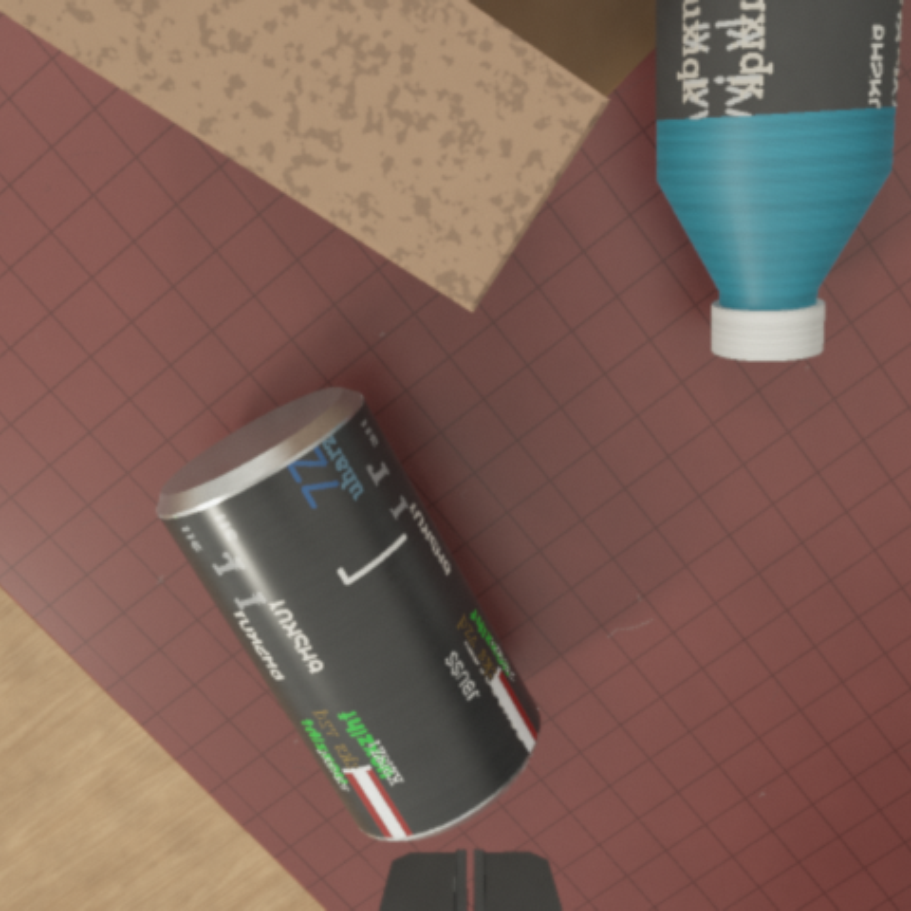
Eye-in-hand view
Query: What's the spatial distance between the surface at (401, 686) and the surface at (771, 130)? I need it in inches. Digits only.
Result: 6.7
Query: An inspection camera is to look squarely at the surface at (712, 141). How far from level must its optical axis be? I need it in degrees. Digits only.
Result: 46
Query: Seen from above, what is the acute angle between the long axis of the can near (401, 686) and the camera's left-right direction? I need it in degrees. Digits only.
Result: 63
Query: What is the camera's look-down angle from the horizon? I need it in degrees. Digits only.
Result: 73
